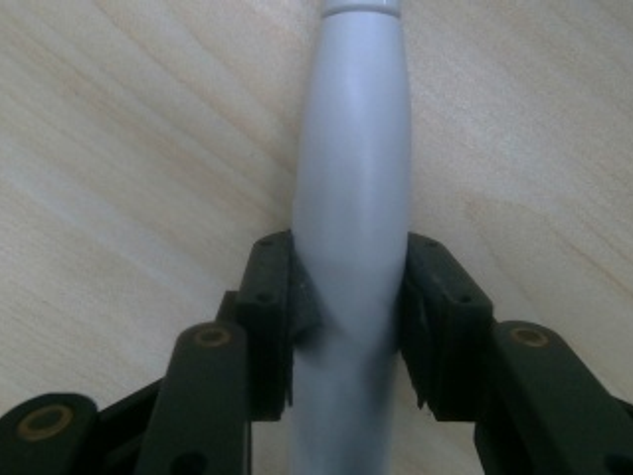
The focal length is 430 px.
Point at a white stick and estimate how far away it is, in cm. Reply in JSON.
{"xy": [353, 187], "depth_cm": 8.1}
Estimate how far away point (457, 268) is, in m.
0.082
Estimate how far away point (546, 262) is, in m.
0.113
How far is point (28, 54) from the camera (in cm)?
10.4
